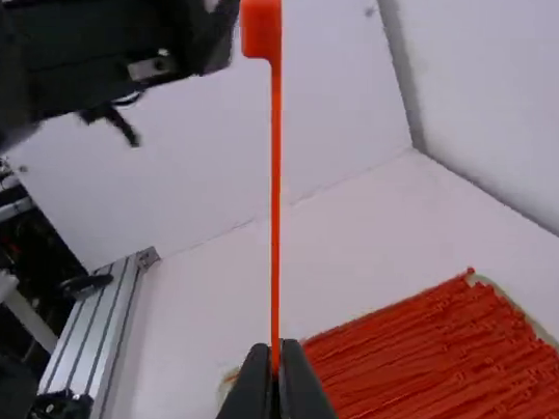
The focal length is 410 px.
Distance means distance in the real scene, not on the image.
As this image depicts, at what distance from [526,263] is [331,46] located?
0.51m

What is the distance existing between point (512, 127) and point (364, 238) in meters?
0.28

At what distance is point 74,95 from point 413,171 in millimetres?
737

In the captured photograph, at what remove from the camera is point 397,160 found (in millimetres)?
896

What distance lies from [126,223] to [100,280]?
0.13 m

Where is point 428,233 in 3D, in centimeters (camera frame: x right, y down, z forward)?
(23.5, 3.9, 64.4)

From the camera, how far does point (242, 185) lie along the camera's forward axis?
0.86 m

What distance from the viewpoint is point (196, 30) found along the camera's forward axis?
0.656 feet

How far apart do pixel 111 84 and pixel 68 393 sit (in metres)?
0.53

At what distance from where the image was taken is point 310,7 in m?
0.75

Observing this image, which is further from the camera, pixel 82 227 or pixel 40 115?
pixel 82 227

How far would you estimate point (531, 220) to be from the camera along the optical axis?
0.62 meters

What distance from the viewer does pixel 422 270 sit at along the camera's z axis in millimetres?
582

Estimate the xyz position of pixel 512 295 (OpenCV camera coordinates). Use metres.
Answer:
(0.282, 0.104, 0.493)

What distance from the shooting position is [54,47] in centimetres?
18.6

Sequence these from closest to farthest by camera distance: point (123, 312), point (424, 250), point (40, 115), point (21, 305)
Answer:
1. point (40, 115)
2. point (424, 250)
3. point (123, 312)
4. point (21, 305)

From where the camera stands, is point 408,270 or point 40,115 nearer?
point 40,115

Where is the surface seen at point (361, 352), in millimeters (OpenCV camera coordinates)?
(99, 173, 493)

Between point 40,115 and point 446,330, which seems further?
point 446,330

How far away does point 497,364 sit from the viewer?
413 millimetres

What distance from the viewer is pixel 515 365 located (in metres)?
0.41

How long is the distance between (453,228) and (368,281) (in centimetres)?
16.2

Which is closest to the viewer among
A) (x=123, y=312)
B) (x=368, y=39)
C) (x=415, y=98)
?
(x=123, y=312)
